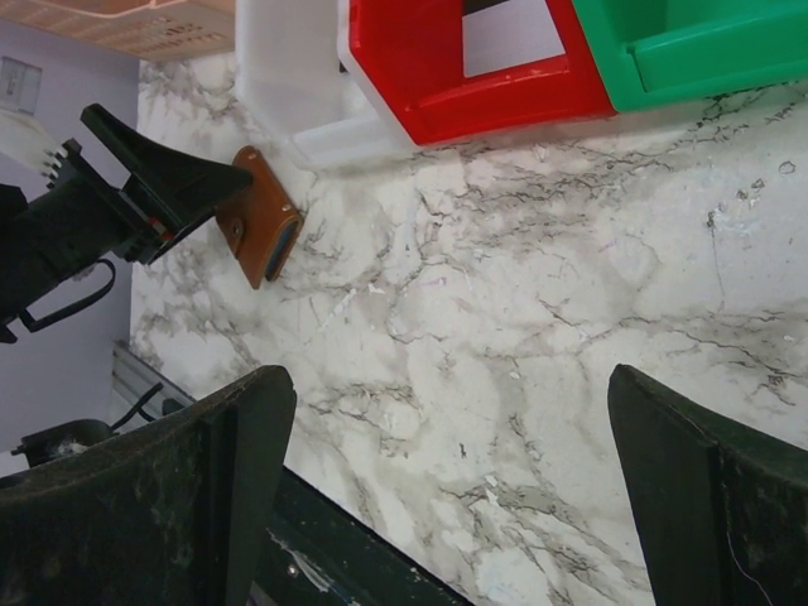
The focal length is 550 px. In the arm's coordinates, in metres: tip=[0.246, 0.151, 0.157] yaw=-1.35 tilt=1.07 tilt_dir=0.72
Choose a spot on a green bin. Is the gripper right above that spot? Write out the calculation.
Green bin: pixel (678, 49)
Spot straight below the gripper: (658, 347)
Offset right in the picture ≈ 0.029 m
Offset up in the picture ≈ 0.114 m
Picture right, in the arm's axes = (cos(yaw), sin(yaw)) = (cos(-1.35), sin(-1.35)) = (0.219, -0.976)
Picture up, in the arm's axes = (-sin(yaw), cos(yaw)) = (0.976, 0.219)
Move = offset right × picture right + offset up × picture up = 0.029 × (0.219, -0.976) + 0.114 × (0.976, 0.219) = (0.118, -0.003) m
Target = tip + move = (0.246, 0.151) + (0.118, -0.003) = (0.364, 0.148) m
Distance to move = √(0.118² + (-0.003)²) = 0.118 m
Lined up (within 0.02 m)? 0.118 ≥ 0.02, so no
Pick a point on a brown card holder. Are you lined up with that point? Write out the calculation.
Brown card holder: pixel (258, 220)
Spot straight below the gripper: (658, 347)
Offset right in the picture ≈ -0.335 m
Offset up in the picture ≈ 0.097 m
Picture right, in the arm's axes = (cos(yaw), sin(yaw)) = (cos(-1.35), sin(-1.35)) = (0.219, -0.976)
Picture up, in the arm's axes = (-sin(yaw), cos(yaw)) = (0.976, 0.219)
Move = offset right × picture right + offset up × picture up = -0.335 × (0.219, -0.976) + 0.097 × (0.976, 0.219) = (0.021, 0.348) m
Target = tip + move = (0.246, 0.151) + (0.021, 0.348) = (0.267, 0.499) m
Distance to move = √(0.021² + 0.348²) = 0.349 m
Lined up (within 0.02 m)? 0.349 ≥ 0.02, so no
